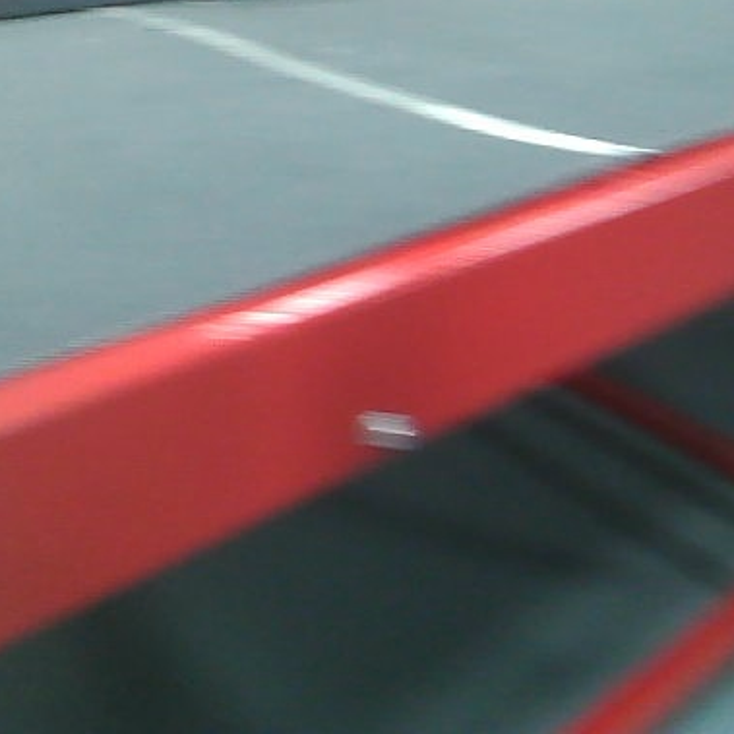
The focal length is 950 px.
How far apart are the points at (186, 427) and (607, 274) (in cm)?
26.3
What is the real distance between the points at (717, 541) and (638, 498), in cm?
14.3
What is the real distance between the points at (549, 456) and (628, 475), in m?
0.135
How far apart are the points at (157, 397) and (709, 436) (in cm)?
117.5
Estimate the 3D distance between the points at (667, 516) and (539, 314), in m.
1.081
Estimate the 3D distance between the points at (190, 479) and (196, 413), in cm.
3.0
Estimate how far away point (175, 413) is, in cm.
38.9
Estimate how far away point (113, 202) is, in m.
0.565
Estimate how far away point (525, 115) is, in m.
0.731
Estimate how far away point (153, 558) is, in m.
0.404
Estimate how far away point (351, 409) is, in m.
0.454
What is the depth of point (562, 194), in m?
0.562
